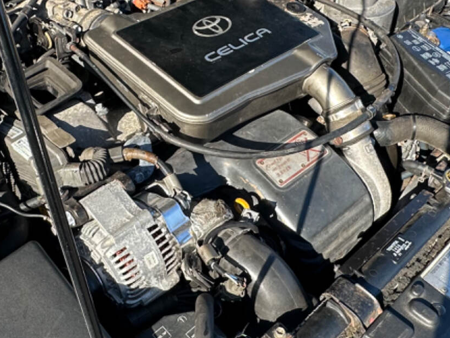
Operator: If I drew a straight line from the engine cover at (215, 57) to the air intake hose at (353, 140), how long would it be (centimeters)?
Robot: 25.3 cm
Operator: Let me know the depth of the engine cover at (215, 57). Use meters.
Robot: 1.108 m
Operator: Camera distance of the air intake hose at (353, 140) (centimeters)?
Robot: 113.9 cm
